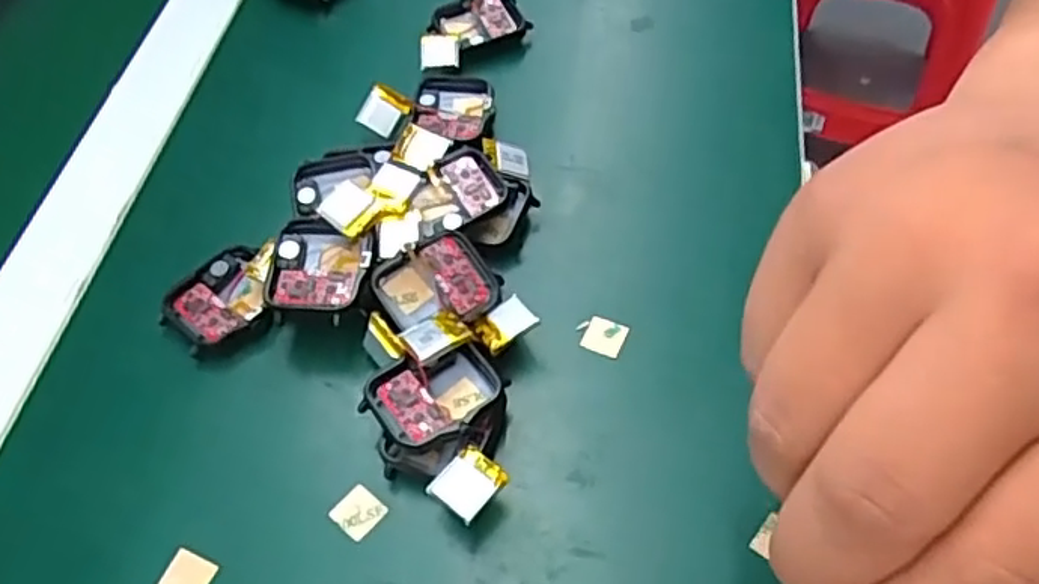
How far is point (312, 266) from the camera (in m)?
0.324
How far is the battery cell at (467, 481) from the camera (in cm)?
28.4
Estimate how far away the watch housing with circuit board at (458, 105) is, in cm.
39.9
